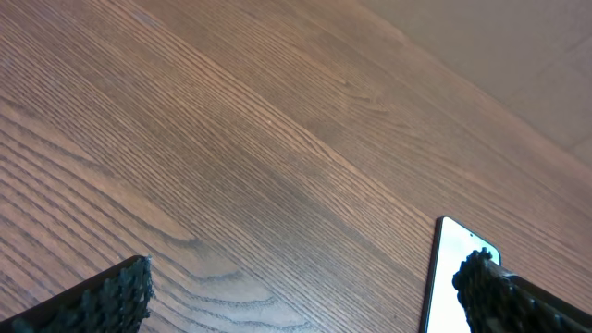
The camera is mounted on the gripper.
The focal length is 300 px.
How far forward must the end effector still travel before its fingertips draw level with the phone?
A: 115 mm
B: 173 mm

B

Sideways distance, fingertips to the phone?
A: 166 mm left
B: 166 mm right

B

